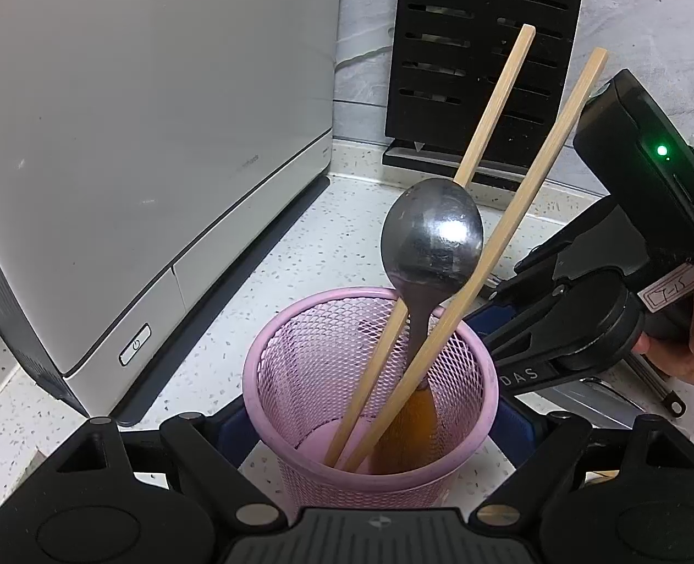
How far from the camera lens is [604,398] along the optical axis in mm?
221

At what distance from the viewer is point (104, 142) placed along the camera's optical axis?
0.15m

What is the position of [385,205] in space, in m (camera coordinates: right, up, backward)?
(0.040, 0.080, -0.422)

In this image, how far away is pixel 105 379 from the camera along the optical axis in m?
0.19

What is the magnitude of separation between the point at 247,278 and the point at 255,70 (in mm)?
158

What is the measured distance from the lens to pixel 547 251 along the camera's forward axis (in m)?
0.21

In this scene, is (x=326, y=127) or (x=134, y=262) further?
(x=326, y=127)

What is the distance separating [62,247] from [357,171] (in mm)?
362

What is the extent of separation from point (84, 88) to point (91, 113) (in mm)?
12

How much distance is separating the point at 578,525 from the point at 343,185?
43.2cm

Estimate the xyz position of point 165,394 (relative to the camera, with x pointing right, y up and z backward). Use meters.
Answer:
(-0.114, -0.068, -0.232)

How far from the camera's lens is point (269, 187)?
0.33m

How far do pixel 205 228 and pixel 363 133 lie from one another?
0.26m

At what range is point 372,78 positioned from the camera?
40.2 centimetres

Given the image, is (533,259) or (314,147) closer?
(533,259)

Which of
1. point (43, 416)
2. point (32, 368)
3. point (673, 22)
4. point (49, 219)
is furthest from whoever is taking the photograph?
point (673, 22)

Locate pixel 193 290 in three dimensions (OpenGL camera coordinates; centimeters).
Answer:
(-10.2, -0.5, -26.0)

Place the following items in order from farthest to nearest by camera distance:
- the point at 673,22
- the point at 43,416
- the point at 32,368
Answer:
the point at 673,22 → the point at 43,416 → the point at 32,368

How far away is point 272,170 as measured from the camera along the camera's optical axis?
1.063ft

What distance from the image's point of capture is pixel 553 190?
398mm

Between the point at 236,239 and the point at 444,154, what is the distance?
24.1cm

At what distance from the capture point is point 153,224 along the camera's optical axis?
0.20m

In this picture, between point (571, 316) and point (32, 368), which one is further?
point (32, 368)
